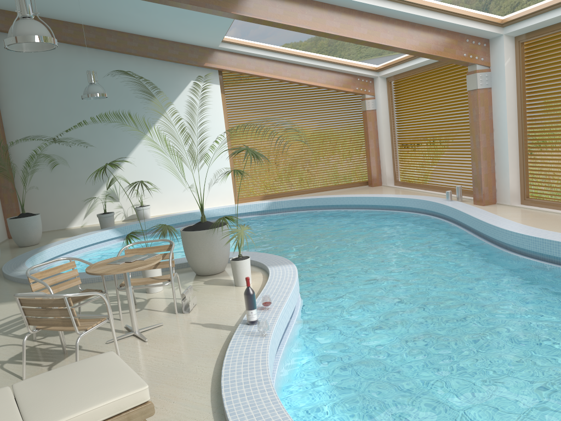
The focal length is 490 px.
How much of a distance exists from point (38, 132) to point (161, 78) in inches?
131

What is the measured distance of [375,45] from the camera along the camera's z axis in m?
8.55

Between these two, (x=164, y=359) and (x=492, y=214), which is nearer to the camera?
(x=164, y=359)

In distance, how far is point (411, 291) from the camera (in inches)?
228

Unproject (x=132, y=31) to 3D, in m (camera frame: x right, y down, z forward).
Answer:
(-3.61, -4.35, 11.83)

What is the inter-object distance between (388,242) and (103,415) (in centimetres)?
641

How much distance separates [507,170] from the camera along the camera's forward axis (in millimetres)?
8922

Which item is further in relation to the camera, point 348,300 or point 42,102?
point 42,102

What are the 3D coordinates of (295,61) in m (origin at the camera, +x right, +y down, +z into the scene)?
(0.38, -3.94, 12.86)

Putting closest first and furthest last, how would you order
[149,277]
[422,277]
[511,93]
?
[149,277] → [422,277] → [511,93]

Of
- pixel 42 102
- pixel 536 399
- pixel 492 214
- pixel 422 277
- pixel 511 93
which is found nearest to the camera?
pixel 536 399

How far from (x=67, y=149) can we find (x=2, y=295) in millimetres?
6409

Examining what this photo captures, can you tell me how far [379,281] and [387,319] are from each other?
128cm

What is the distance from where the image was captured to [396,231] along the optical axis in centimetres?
915

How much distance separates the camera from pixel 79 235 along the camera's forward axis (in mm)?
10644

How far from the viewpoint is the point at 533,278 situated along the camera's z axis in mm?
5788

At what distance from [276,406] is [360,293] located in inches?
122

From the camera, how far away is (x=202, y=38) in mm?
11633

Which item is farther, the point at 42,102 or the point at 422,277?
the point at 42,102

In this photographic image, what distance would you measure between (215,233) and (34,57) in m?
8.55

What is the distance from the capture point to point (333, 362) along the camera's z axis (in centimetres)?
424

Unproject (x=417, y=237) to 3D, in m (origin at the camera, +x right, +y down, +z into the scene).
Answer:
(2.40, 0.46, 8.50)

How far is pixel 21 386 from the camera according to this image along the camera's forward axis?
292 centimetres
